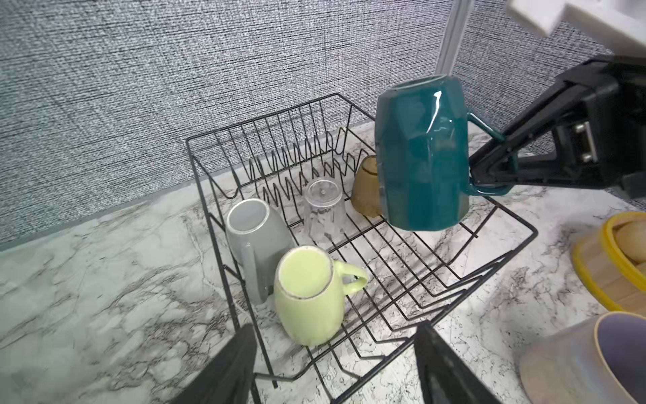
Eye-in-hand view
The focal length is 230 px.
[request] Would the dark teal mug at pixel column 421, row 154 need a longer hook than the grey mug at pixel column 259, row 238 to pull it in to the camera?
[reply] No
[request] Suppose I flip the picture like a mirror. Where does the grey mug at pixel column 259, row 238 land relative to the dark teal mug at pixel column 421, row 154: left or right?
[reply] Right
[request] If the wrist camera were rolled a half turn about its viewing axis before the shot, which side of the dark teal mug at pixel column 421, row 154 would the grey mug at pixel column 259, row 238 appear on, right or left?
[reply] Right
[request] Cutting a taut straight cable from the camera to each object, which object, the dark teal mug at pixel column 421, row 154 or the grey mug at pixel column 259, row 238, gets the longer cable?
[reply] The grey mug
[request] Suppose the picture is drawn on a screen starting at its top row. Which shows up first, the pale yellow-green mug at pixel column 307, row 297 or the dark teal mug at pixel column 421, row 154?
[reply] The dark teal mug
